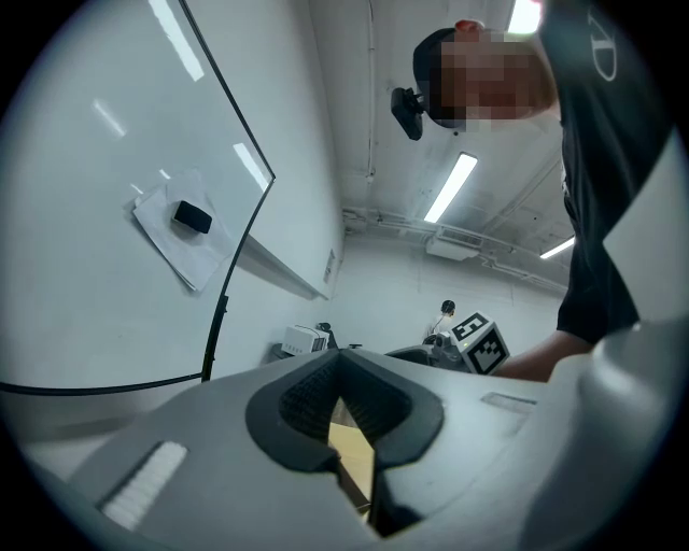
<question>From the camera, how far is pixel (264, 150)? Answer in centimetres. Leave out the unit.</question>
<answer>74.3</answer>
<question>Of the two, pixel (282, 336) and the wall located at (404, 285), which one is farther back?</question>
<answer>wall located at (404, 285)</answer>
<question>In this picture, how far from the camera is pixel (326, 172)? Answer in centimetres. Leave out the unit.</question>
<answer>177.1</answer>
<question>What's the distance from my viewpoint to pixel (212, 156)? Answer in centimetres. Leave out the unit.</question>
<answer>34.0</answer>
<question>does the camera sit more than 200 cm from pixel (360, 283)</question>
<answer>yes</answer>
